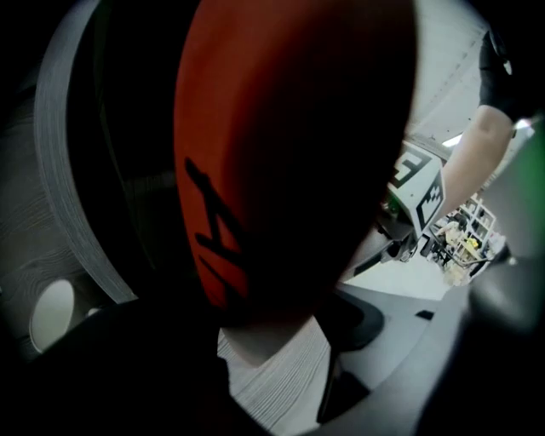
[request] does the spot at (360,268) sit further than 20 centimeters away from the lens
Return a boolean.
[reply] false
